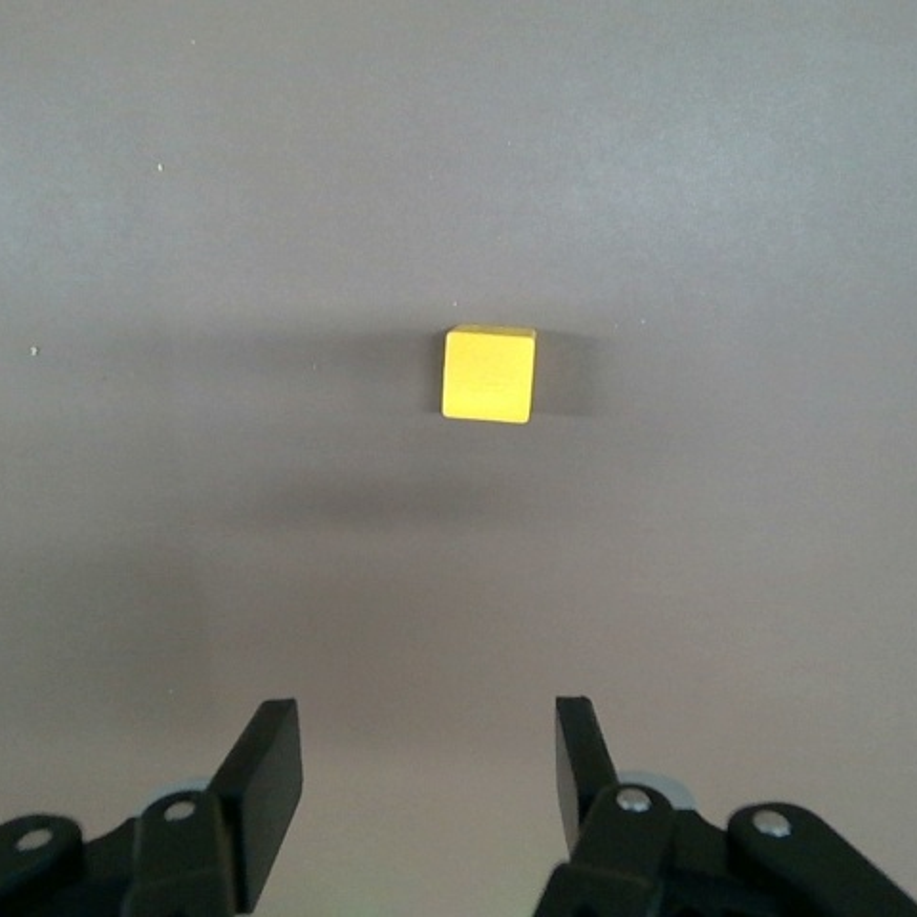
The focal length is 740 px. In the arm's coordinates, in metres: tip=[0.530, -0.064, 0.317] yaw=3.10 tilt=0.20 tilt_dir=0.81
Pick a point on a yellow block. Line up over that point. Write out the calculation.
Yellow block: pixel (490, 362)
Going straight down, the gripper lands at: (517, 424)
Offset right in the image ≈ -0.013 m
Offset up in the image ≈ 0.046 m
Image right, in the arm's axes = (cos(yaw), sin(yaw)) = (cos(3.10), sin(3.10)) = (-0.999, 0.042)
Image up, in the arm's axes = (-sin(yaw), cos(yaw)) = (-0.042, -0.999)
Move = offset right × image right + offset up × image up = -0.013 × (-0.999, 0.042) + 0.046 × (-0.042, -0.999) = (0.011, -0.046) m
New position = tip + move = (0.530, -0.064) + (0.011, -0.046) = (0.541, -0.110) m
Distance to move = √(0.011² + (-0.046)²) = 0.047 m
Lined up already (within 0.02 m)? 0.047 ≥ 0.02, so no
